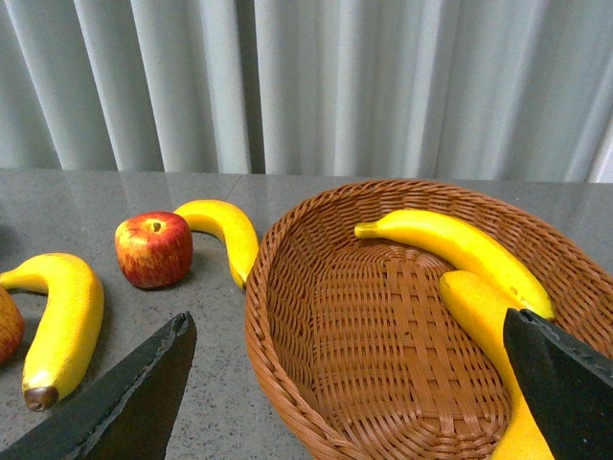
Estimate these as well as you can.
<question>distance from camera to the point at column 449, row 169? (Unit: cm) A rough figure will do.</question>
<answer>64</answer>
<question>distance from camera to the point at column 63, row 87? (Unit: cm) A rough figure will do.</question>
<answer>59</answer>
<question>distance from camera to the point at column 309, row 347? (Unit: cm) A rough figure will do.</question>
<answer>28</answer>
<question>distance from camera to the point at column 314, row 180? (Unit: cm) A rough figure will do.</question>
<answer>61</answer>
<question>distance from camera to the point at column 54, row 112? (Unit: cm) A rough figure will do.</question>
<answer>60</answer>
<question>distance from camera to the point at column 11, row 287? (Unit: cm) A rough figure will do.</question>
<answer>36</answer>
